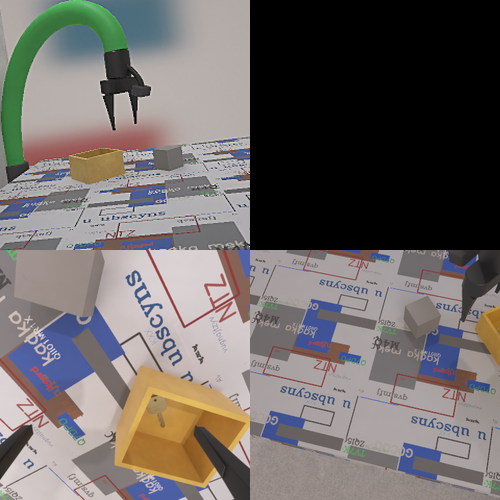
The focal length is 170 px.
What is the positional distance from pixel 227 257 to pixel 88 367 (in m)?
0.186

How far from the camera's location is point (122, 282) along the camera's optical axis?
0.568 feet

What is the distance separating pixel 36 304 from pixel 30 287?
5.9 centimetres

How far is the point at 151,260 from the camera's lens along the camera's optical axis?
0.548ft

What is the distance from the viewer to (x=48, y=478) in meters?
0.268

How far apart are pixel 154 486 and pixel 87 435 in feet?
0.485

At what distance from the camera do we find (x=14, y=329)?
0.187 meters

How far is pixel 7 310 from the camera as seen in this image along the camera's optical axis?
0.180 metres

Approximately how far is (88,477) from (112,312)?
0.833 feet

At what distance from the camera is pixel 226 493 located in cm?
28.8

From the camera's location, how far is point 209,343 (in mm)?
198

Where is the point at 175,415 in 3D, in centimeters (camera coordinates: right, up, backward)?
(6.8, -5.5, -22.7)

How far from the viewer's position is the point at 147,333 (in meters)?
0.192

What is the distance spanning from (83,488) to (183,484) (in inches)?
6.59

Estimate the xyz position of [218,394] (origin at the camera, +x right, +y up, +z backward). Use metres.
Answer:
(0.110, -0.023, -0.200)

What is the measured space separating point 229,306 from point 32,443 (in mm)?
313

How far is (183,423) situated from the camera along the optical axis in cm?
23.2

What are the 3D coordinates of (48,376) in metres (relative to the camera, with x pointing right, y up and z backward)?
(-0.097, -0.002, -0.207)
